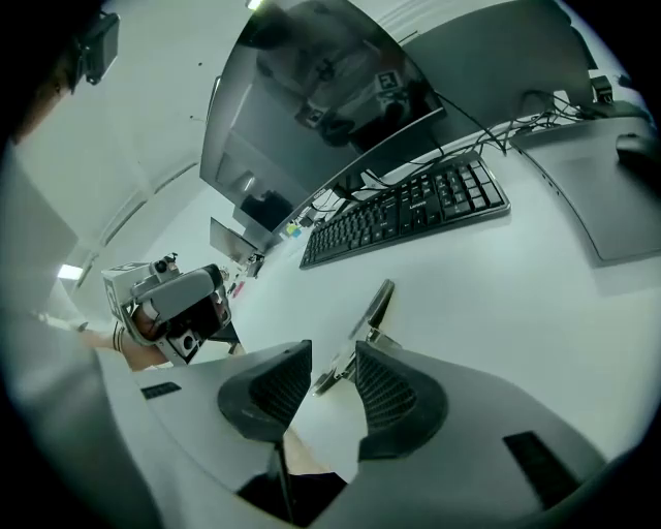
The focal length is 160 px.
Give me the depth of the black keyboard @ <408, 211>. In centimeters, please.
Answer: 22.4 cm
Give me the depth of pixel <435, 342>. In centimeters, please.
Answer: 12.2 cm
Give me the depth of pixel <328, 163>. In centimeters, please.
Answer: 30.8 cm
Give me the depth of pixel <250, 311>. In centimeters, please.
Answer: 61.8 cm
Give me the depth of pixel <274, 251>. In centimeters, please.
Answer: 101.4 cm
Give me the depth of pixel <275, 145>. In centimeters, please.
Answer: 29.4 cm
